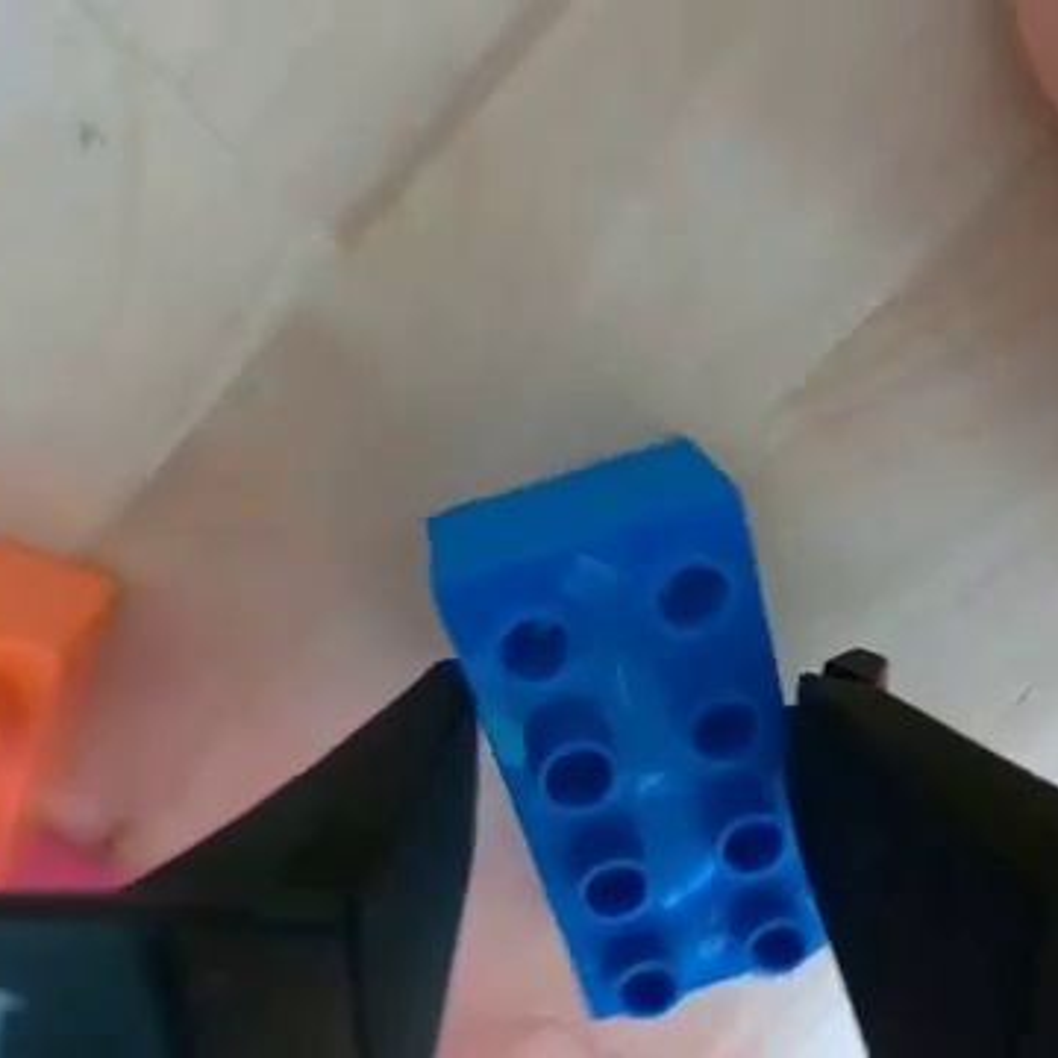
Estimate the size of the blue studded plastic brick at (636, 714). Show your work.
Real size ≈ 6.2 cm
Opposite edges: (565, 476), (717, 980)
Size in the image = √((717 − 565)² + (980 − 476)²) = 526 px
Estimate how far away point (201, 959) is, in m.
0.04
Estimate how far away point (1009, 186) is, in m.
0.10
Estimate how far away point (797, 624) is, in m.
0.12
